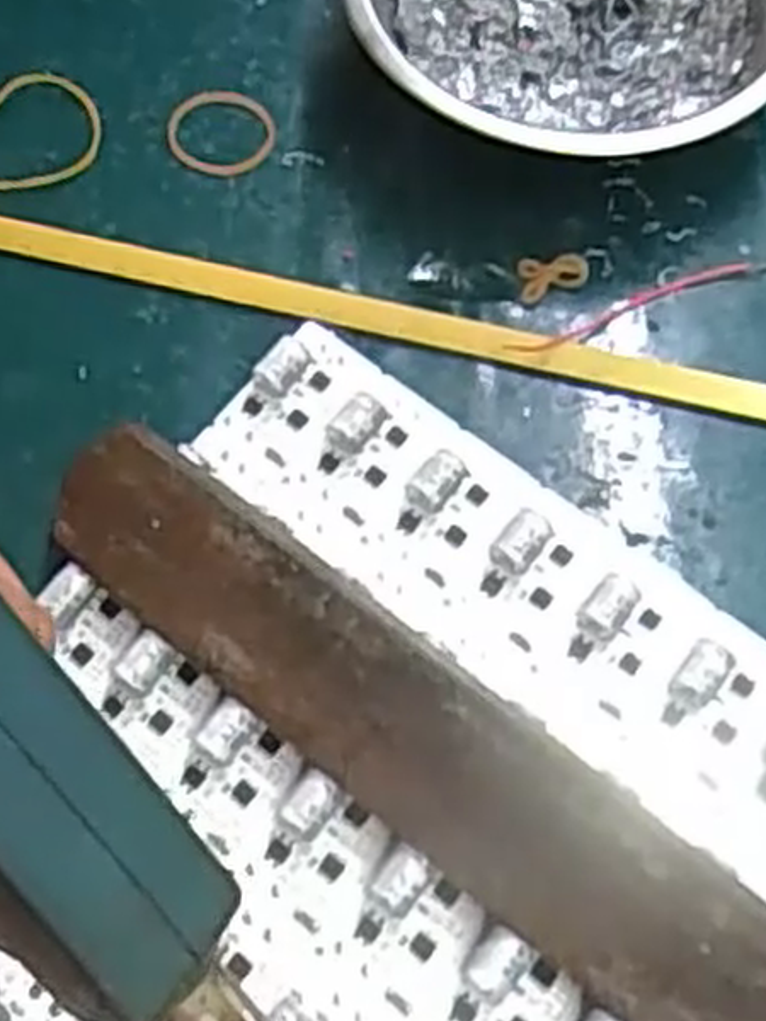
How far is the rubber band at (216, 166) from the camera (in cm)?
38.4
